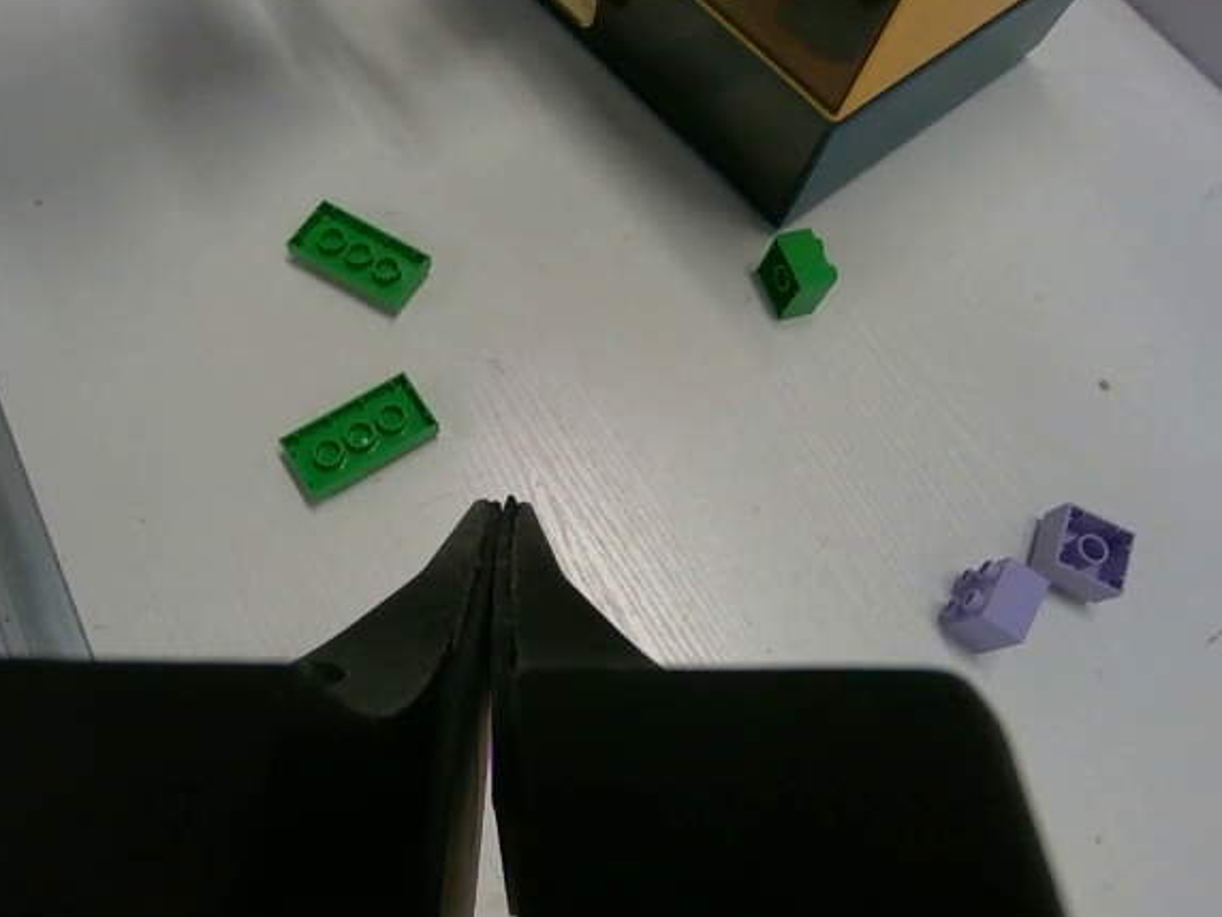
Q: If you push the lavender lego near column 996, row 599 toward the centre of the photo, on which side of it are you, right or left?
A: right
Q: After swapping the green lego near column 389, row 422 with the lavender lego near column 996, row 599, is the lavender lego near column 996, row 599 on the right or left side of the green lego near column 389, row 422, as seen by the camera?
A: left
